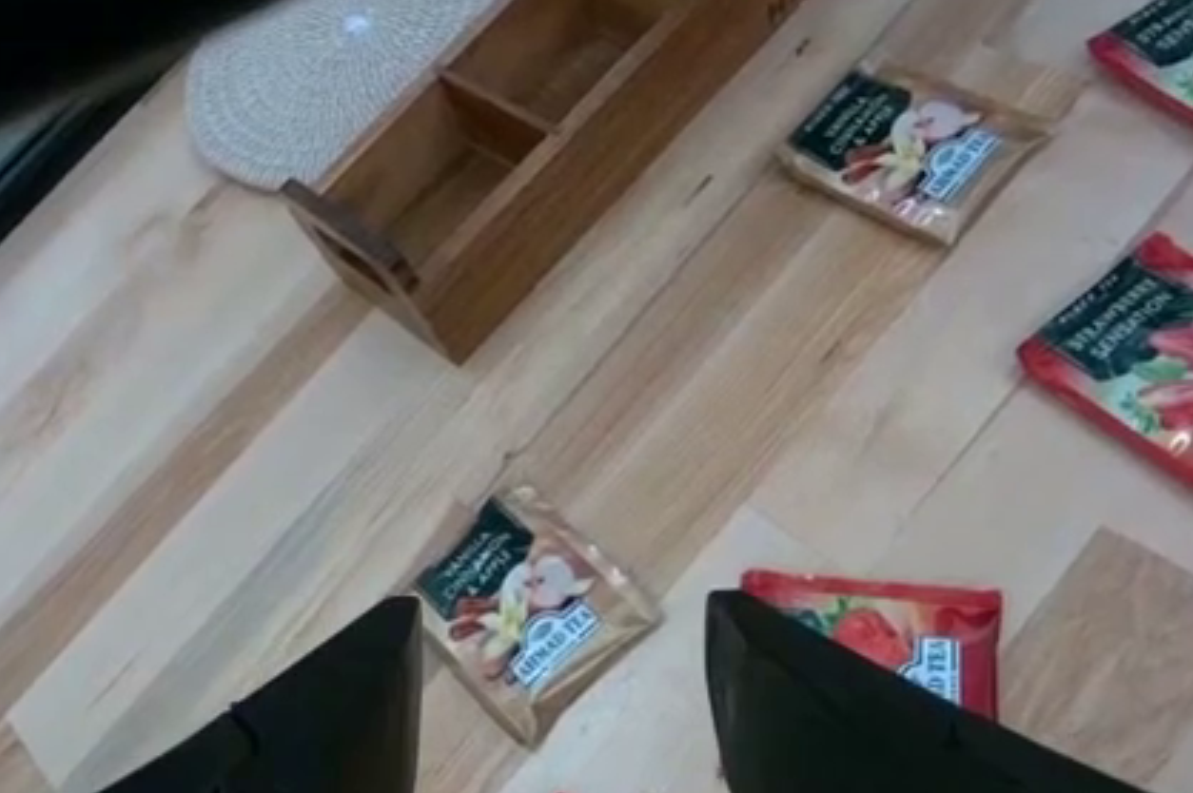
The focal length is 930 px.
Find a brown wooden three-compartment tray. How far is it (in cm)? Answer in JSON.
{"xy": [500, 201], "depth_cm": 33.3}
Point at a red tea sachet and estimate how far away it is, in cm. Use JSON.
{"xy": [1180, 357], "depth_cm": 28.0}
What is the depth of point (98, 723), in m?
0.358
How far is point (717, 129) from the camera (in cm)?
37.5
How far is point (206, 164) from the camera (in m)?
0.467
